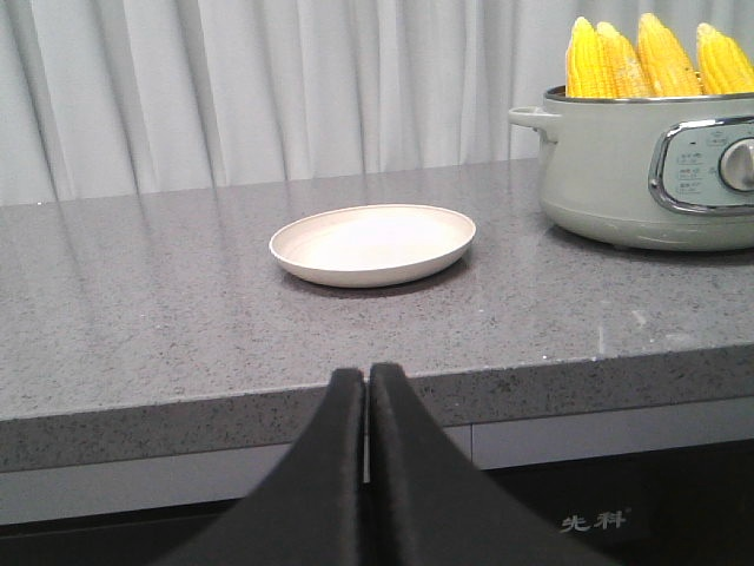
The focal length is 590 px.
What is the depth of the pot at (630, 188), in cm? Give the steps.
Actual size: about 12.2 cm
Edge pixels: (629, 246), (633, 99)
Apparent size = sqrt((633 - 629)^2 + (246 - 99)^2) = 147 px
Depth = focal length * actual size / apparent size = 590 * 12.2 / 147 = 49.0 cm
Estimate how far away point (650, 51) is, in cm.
61.8
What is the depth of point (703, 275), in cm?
46.9
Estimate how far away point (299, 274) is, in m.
0.50
